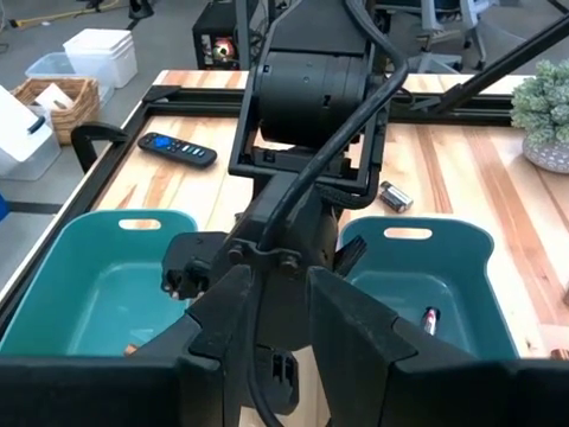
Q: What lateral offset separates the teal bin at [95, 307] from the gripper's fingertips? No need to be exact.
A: Left 18 cm.
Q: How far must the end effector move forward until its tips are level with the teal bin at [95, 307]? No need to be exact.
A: 27 cm.
